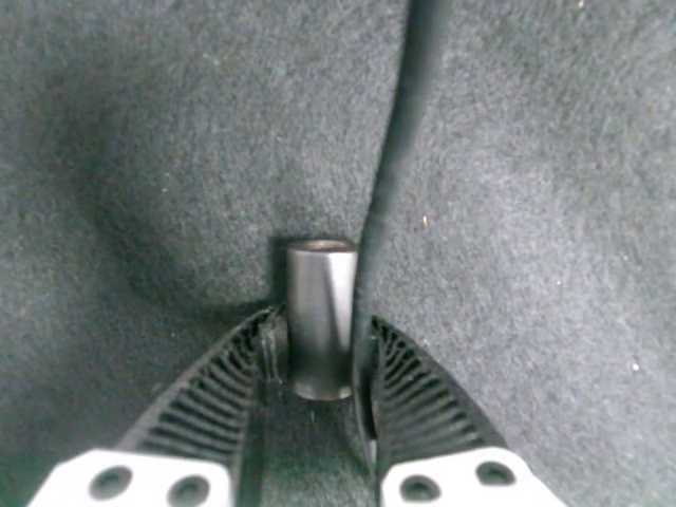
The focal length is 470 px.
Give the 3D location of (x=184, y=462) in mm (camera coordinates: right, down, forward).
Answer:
(-27, 34, 78)

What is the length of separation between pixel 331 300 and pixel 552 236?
7.6 centimetres

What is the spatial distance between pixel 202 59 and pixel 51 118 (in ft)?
0.153

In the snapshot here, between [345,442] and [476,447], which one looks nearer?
[476,447]

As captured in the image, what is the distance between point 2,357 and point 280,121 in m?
0.111

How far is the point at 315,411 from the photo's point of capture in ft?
0.480

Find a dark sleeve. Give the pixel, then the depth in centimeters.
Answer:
(319, 311), 11.7 centimeters

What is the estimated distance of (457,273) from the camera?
0.148 metres

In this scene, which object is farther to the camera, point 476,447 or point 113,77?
point 113,77

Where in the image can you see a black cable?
[396, 158]

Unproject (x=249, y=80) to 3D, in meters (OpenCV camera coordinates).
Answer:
(-0.028, -0.048, 0.132)

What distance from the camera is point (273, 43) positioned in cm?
13.0

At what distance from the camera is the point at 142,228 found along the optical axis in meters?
0.138

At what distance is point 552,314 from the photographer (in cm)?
15.0

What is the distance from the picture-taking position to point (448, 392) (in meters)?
0.097

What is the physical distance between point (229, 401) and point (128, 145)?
8.3 cm

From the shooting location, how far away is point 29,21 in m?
0.132

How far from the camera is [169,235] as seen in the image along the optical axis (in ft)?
0.453
